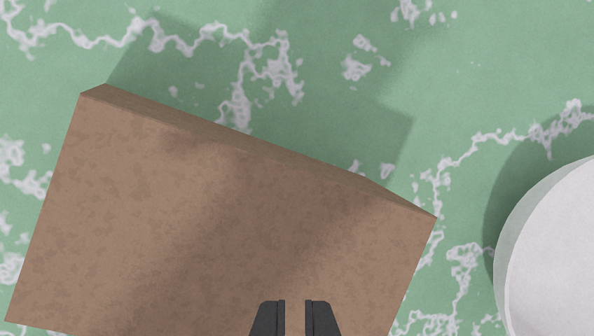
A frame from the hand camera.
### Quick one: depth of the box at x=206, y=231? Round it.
8 in

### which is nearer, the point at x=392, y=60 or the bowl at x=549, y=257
The point at x=392, y=60

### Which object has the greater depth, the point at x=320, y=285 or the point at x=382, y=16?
The point at x=382, y=16

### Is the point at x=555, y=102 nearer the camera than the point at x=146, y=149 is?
No

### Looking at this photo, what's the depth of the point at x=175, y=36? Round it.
11 in

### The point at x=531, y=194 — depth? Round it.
12 in

